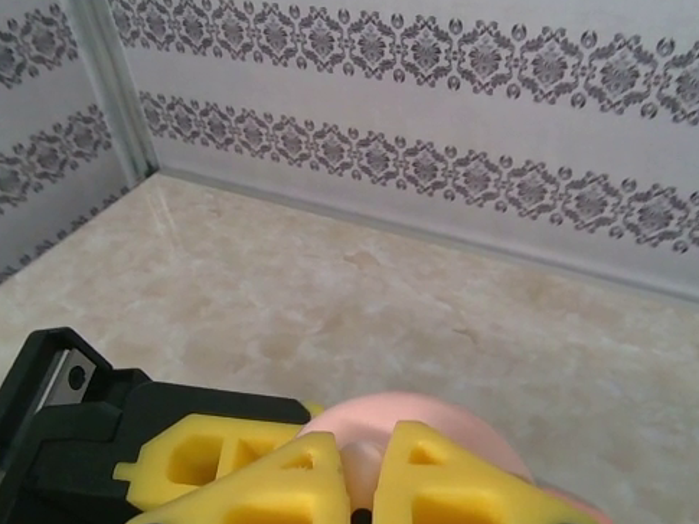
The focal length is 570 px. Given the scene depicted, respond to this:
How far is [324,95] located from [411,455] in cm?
60.3

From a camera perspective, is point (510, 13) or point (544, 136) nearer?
point (510, 13)

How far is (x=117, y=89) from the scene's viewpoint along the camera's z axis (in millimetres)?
784

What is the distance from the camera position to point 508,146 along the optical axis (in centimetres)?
57.0

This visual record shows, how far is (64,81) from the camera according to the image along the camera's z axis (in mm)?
732

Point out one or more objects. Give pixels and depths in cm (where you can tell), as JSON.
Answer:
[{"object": "pink case", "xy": [438, 421]}, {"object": "earbud", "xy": [362, 461], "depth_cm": 9.0}]

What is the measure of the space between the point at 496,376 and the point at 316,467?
1.459 ft

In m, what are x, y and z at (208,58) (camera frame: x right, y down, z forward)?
(-0.174, -0.252, 0.695)

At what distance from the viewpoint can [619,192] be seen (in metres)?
0.542

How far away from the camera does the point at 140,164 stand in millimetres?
859

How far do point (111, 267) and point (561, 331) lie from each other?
0.498 metres

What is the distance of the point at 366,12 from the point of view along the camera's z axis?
1.828 ft

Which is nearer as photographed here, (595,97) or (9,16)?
(595,97)

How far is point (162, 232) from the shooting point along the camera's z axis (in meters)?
0.708

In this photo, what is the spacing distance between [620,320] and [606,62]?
0.238 meters

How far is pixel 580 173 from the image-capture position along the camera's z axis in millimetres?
550

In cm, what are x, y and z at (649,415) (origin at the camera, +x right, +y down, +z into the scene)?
(24.3, 12.4, 45.5)

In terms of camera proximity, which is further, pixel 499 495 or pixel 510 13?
pixel 510 13
